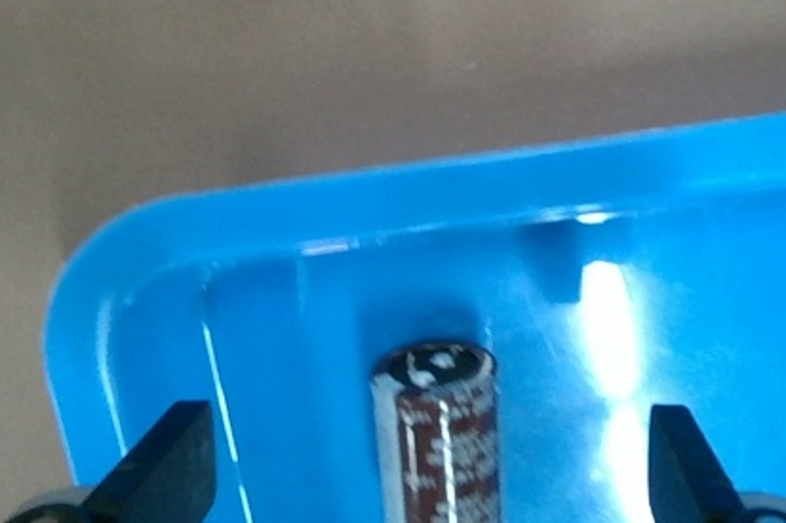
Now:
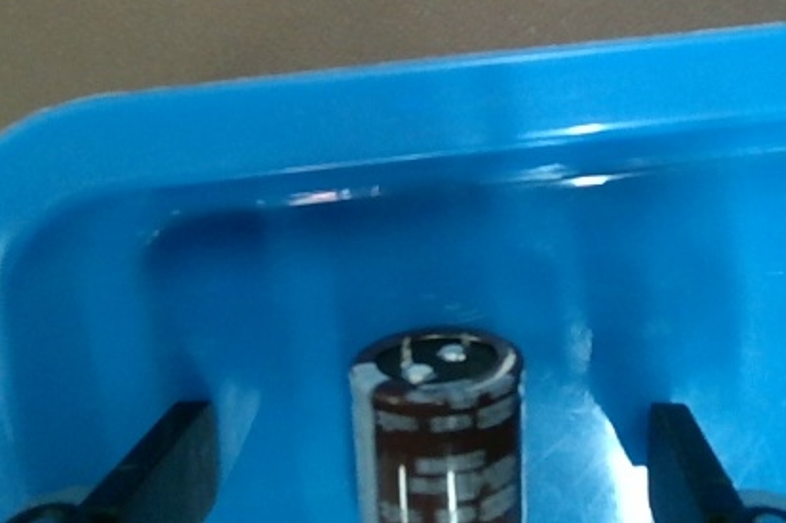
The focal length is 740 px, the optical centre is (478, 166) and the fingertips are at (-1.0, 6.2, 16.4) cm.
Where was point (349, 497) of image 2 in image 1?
[371, 470]
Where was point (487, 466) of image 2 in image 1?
[480, 441]
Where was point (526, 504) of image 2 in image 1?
[502, 467]
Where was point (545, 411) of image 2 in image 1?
[512, 399]
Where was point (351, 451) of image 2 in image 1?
[372, 436]
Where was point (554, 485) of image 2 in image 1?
[519, 454]
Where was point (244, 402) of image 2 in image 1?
[284, 403]
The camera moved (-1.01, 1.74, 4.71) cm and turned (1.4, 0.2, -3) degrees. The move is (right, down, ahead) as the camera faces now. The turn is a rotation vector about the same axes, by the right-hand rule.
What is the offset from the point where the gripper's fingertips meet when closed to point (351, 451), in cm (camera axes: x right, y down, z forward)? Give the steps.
Match in image 1: (372, 436)
Lens distortion: small
Corrected for the turn = (372, 436) rotated by (-1.4, -0.2, 3) degrees = (354, 451)
Parallax in x = 354 - 351 = 3 px, too small to triangulate
Estimated depth ≈ 14.7 cm
Right of the camera = (x - centre x) × depth / focal length = (351 - 478) × 14.7 / 740 = -2.5 cm
Down from the camera = (y - centre y) × depth / focal length = (451 - 166) × 14.7 / 740 = 5.7 cm
Offset = (right, down, depth) - fingertips = (-2.5, 5.7, 14.7) - (-1.0, 6.2, 16.4) = (-1.5, -0.5, -1.7) cm
Between the fingers? yes
